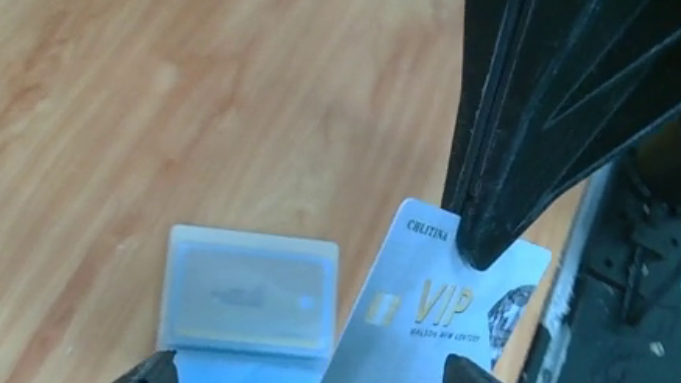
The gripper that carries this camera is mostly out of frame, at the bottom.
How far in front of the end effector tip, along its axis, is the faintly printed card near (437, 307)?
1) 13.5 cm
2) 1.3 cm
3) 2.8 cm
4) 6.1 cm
3

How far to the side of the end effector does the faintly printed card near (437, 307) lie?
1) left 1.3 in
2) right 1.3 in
2

